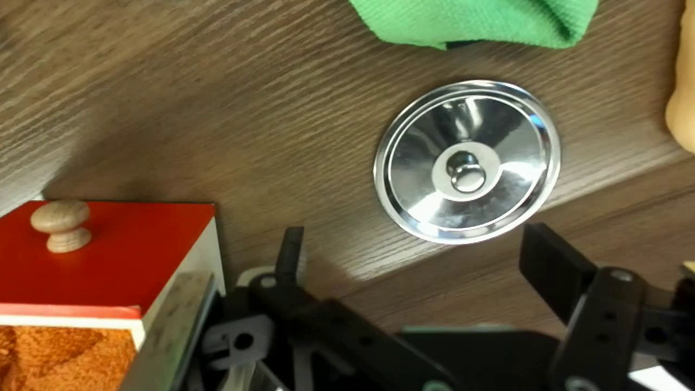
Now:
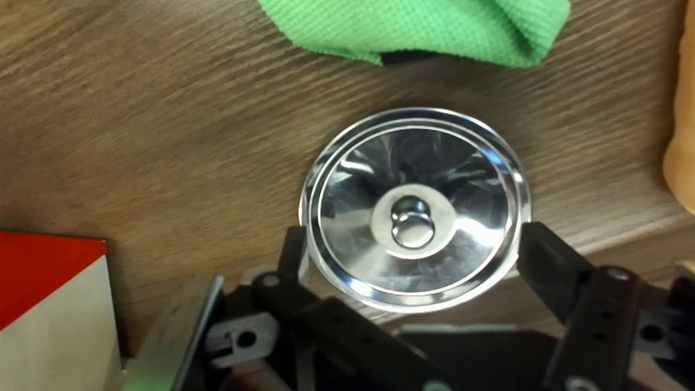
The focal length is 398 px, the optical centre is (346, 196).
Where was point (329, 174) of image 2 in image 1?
[399, 138]
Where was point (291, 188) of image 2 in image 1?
[367, 151]
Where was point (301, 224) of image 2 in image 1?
[375, 179]
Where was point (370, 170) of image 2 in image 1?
[432, 133]
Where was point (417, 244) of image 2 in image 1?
[471, 189]
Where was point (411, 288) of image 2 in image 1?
[462, 225]
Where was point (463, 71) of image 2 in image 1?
[509, 49]
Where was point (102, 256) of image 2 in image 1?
[212, 218]
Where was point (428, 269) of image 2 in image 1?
[477, 208]
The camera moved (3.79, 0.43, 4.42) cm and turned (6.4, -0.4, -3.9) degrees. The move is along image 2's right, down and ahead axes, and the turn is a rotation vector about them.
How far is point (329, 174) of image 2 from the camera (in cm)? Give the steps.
Same point in image 1: (399, 138)
Lens distortion: small
Corrected for the turn = (399, 138) rotated by (-6.4, 0.4, 3.9) degrees = (404, 187)
Disparity in x = 404 - 329 = 75 px
Pixels from centre = 404 - 346 = 58 px
Depth = (focal length · move right - pixels from centre · move ahead) / disparity = (398 · 3.79 - 58 · 4.42) / 75 = (1508.42 - 256.36) / 75 = 1252.06 / 75 = 16.7 cm
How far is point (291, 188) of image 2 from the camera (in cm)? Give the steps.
Same point in image 1: (367, 151)
Lens distortion: small
Corrected for the turn = (367, 151) rotated by (-6.4, 0.4, 3.9) degrees = (371, 197)
Disparity in x = 371 - 291 = 80 px
Pixels from centre = 371 - 346 = 25 px
Depth = (focal length · move right - pixels from centre · move ahead) / disparity = (398 · 3.79 - 25 · 4.42) / 80 = (1508.42 - 110.5) / 80 = 1397.92 / 80 = 17.5 cm
